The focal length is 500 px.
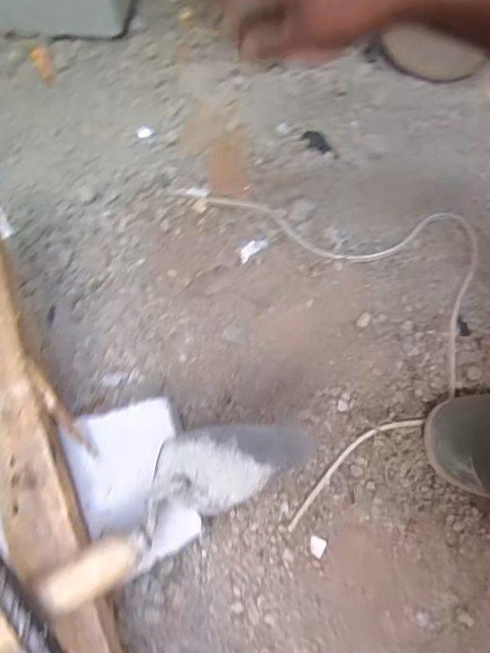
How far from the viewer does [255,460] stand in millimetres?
410

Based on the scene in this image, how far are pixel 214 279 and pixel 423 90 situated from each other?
18.21 inches

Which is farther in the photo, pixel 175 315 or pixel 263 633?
pixel 175 315

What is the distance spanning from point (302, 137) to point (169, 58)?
0.261m

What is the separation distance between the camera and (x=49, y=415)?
0.434 metres

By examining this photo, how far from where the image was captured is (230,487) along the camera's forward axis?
1.377ft

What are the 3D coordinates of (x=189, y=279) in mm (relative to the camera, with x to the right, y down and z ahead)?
(-71, -60, 634)

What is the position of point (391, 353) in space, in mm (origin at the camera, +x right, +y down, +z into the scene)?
(167, 31, 579)

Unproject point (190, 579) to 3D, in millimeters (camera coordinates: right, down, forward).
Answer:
(-51, 235, 471)

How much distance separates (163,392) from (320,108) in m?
0.511

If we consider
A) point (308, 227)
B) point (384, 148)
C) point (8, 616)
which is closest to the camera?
point (8, 616)

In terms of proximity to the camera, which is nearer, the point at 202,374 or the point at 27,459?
the point at 27,459

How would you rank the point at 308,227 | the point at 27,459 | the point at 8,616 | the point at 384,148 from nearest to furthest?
the point at 8,616, the point at 27,459, the point at 308,227, the point at 384,148

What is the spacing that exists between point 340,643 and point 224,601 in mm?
106

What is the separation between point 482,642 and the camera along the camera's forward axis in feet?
1.479

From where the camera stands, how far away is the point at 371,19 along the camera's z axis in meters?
0.369

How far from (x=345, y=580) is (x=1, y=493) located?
0.311 meters

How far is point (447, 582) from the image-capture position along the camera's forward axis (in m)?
0.463

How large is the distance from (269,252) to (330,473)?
0.930ft

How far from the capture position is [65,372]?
555 mm

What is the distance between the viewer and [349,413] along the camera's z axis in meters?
0.546

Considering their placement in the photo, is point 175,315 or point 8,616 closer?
point 8,616

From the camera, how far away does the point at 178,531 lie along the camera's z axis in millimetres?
427
